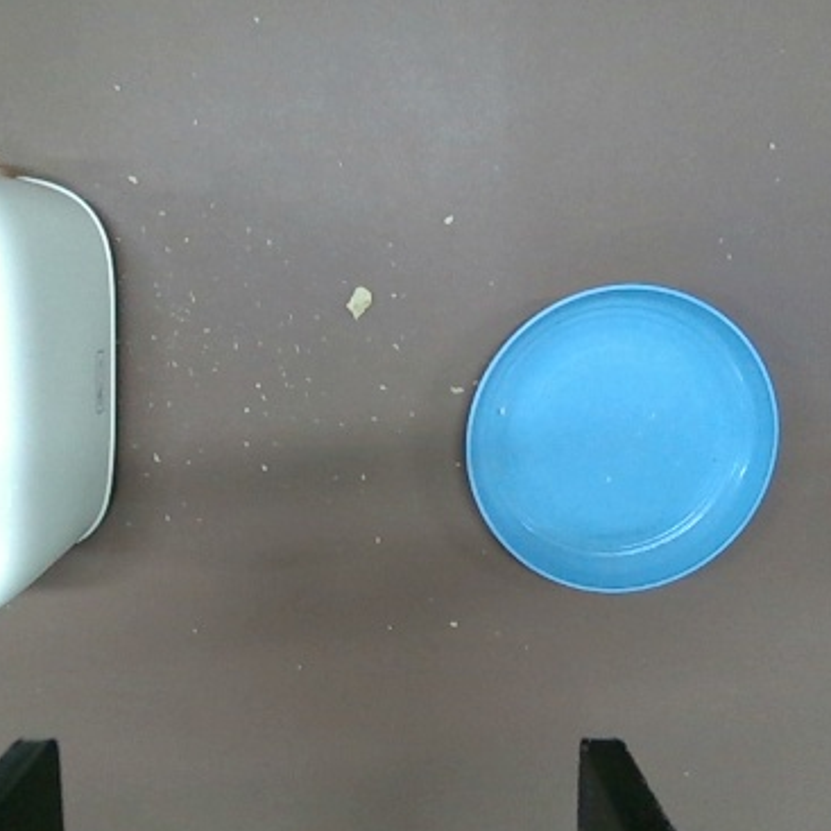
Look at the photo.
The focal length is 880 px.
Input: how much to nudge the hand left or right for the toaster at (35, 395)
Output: left: 15.6 centimeters
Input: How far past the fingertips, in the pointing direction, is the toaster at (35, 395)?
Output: ~26.5 centimeters
